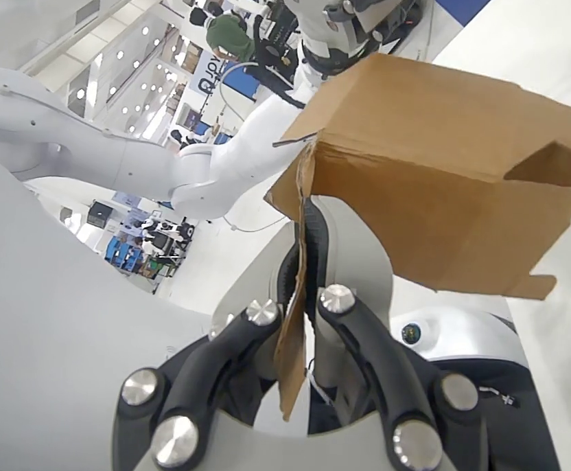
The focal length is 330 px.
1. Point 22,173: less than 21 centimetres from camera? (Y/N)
N
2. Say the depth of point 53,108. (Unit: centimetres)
40.8
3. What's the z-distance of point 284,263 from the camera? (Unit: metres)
0.106
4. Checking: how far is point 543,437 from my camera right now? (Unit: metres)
0.530
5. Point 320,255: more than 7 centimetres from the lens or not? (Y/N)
Y
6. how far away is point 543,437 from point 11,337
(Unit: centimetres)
74.8
